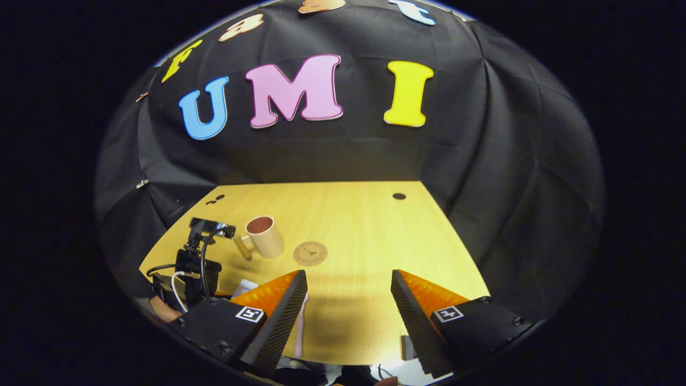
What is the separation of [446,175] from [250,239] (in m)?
0.816

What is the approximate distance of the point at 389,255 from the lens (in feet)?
1.262

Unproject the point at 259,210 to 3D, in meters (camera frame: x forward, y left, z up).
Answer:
(0.569, 0.305, -0.052)

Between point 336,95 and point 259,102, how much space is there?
0.982ft

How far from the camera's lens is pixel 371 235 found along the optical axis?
461 millimetres

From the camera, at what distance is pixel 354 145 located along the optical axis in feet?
2.187

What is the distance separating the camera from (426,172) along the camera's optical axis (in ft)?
2.406

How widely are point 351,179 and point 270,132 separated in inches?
16.83

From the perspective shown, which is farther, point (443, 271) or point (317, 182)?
point (317, 182)

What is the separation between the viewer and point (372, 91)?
1.689 feet

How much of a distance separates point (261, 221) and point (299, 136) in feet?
1.368

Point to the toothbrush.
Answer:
(300,327)

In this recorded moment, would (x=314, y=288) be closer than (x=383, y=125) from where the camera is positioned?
Yes

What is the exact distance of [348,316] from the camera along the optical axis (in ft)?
0.800

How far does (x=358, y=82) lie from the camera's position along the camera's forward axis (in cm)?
49.1

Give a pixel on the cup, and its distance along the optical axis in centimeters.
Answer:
(265,236), 35.6 centimeters

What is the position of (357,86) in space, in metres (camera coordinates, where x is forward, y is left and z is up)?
(0.502, -0.049, 0.458)

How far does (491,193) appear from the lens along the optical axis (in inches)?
21.77

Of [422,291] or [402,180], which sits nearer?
[422,291]
